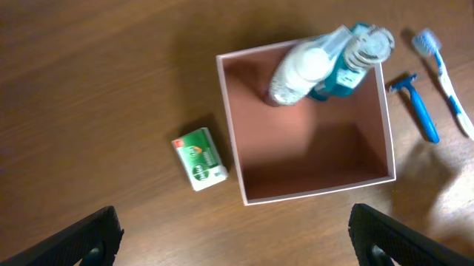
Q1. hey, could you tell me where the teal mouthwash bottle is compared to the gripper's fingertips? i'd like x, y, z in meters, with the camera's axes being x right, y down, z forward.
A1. (0.115, -0.109, 0.109)

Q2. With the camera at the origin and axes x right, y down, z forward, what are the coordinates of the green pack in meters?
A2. (-0.050, 0.058, 0.371)

